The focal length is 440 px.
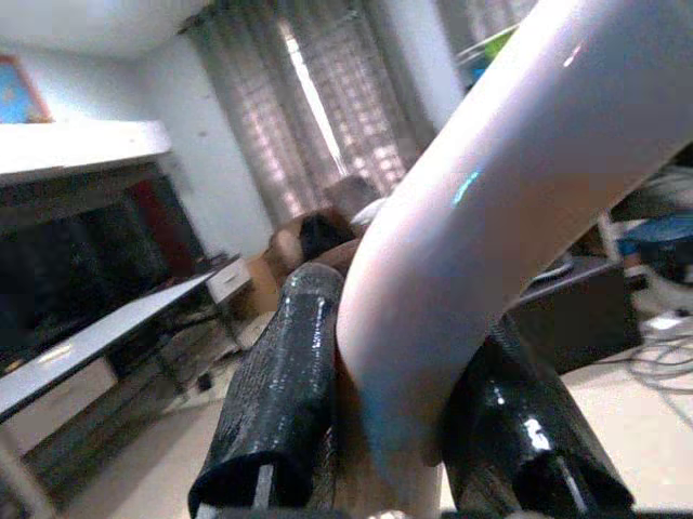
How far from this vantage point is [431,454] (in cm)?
6.9

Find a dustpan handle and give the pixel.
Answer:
(478, 205)

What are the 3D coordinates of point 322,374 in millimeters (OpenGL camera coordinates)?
(-3, -17, -62)

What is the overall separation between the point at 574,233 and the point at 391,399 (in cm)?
4.7

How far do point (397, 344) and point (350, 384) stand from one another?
0.038 feet

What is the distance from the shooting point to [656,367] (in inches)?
46.07

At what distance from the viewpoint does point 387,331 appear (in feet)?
0.201

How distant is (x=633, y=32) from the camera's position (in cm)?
7.4

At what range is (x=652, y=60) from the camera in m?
0.075

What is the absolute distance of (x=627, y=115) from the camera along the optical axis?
0.079m

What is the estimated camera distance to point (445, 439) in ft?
0.221

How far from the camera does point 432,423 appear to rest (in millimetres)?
66

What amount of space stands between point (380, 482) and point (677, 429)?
1.230m

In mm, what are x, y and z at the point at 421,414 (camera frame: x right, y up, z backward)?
(11, -24, -64)

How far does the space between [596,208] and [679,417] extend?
1.234 meters
